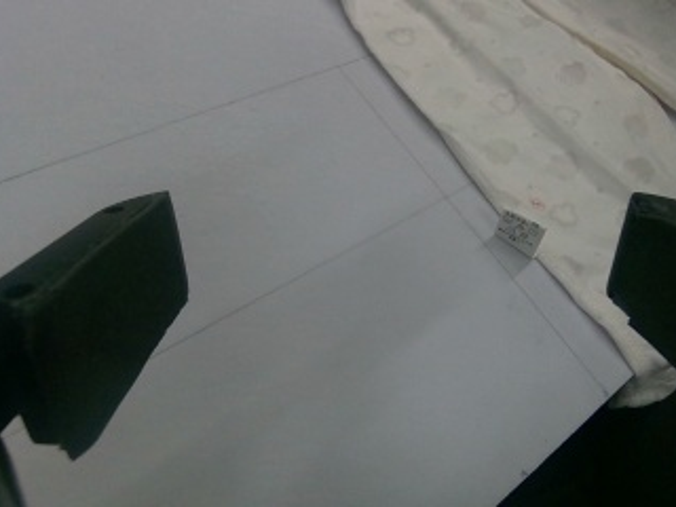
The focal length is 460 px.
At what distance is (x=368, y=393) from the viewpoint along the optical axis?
16.6cm

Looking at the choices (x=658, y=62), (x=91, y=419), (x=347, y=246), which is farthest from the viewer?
(x=658, y=62)

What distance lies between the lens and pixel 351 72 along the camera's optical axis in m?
0.239

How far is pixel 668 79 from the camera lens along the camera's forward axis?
0.859ft

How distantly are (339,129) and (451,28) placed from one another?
102mm

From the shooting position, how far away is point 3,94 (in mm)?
205

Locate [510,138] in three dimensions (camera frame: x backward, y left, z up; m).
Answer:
(-0.229, -0.088, 0.059)

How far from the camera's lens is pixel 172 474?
14.7 centimetres

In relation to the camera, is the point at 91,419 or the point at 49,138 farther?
the point at 49,138

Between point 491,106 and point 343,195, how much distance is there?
0.100 metres

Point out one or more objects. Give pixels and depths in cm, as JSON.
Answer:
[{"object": "pale table cover", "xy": [235, 212], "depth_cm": 19.3}, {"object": "white baby garment", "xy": [552, 127], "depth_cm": 23.5}, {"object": "small white tag", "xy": [520, 231], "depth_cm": 19.1}]

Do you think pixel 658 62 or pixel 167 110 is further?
pixel 658 62

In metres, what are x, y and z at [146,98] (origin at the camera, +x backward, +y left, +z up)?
(-0.214, 0.087, 0.071)

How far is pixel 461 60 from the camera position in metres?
0.250

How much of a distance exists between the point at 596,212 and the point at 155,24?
9.37 inches

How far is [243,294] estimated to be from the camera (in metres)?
0.177

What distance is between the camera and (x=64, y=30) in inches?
8.89

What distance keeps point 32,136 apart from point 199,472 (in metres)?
0.152
